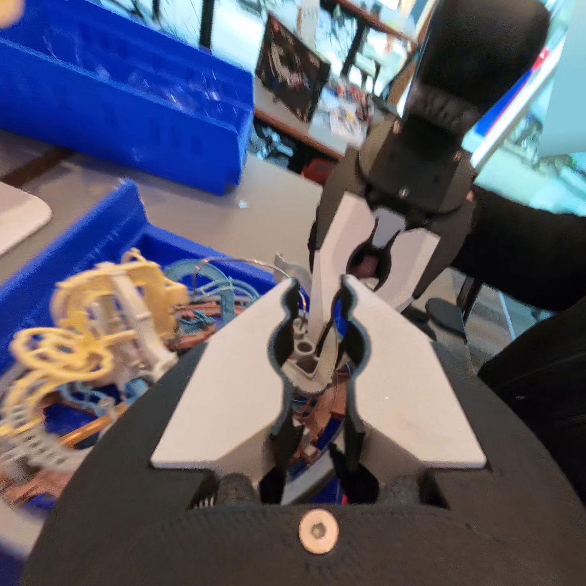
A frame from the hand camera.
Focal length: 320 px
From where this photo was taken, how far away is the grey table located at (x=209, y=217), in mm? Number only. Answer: 441
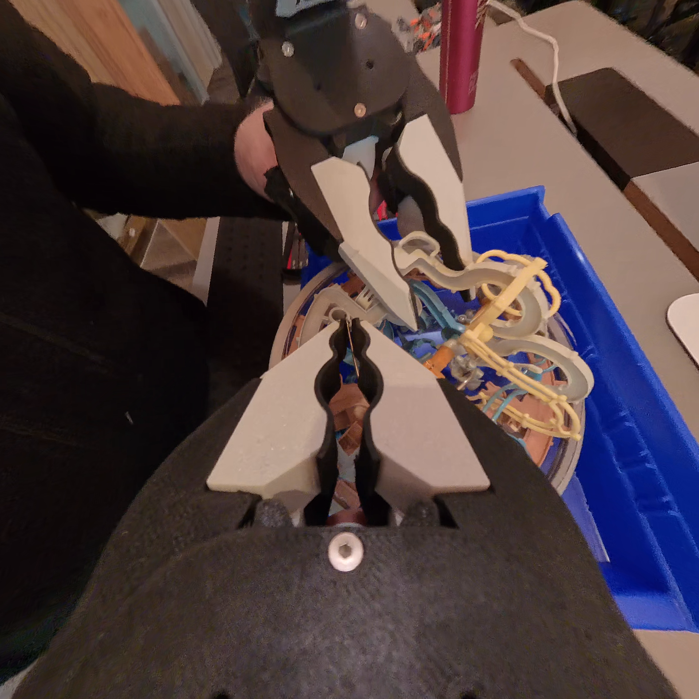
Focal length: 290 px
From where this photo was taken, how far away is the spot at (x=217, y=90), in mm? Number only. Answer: 3540
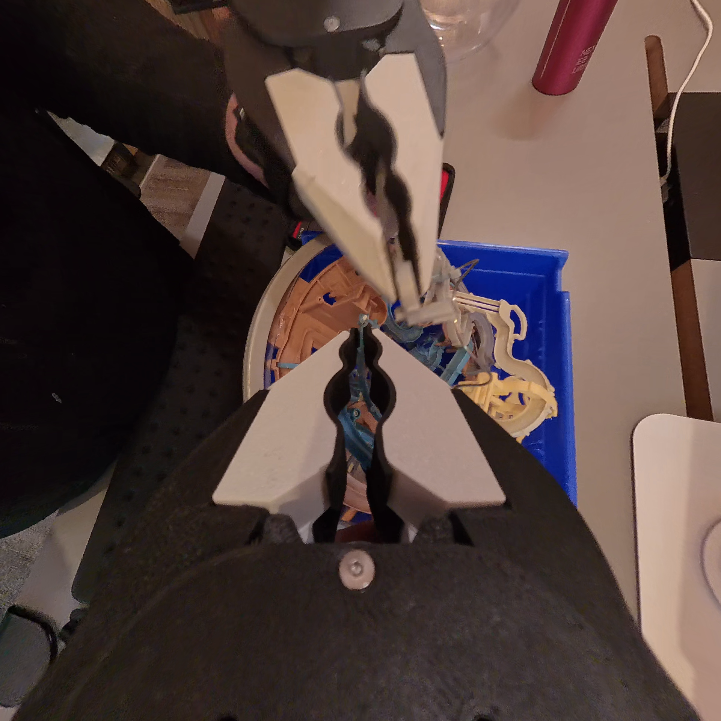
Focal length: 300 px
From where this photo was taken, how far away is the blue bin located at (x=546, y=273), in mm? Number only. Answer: 242
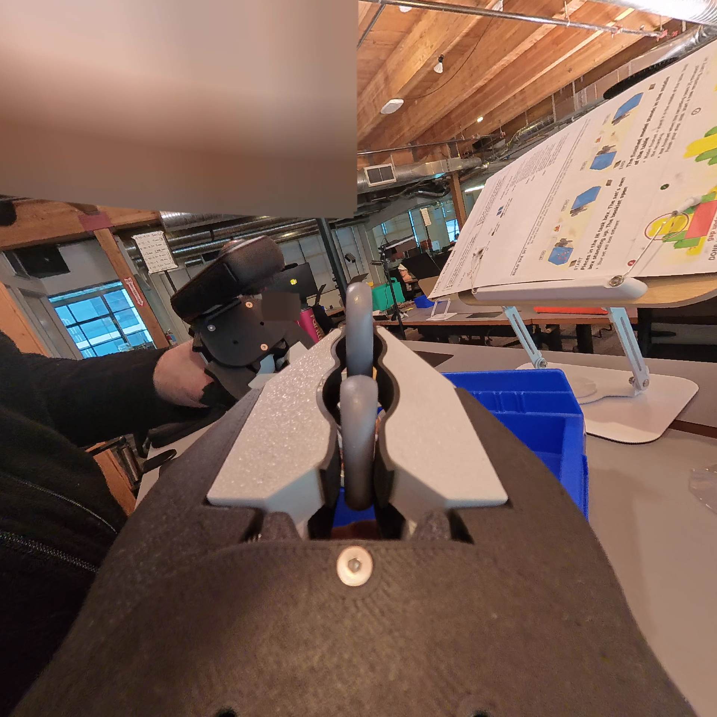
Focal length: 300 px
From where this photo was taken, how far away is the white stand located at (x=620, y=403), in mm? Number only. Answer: 384
